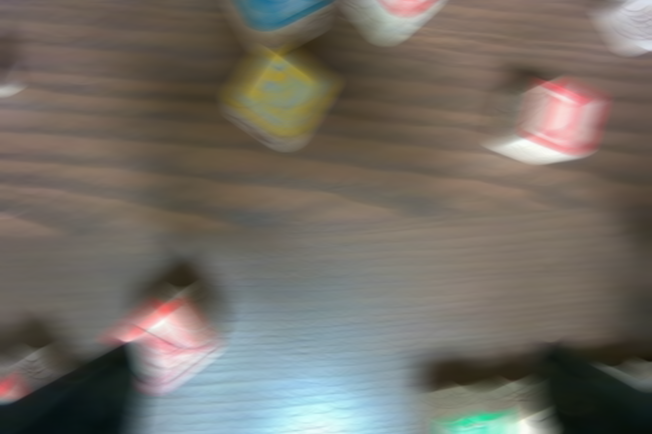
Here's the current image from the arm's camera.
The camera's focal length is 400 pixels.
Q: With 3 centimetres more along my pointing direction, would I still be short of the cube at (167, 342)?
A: Yes
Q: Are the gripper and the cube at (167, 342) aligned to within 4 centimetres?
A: No
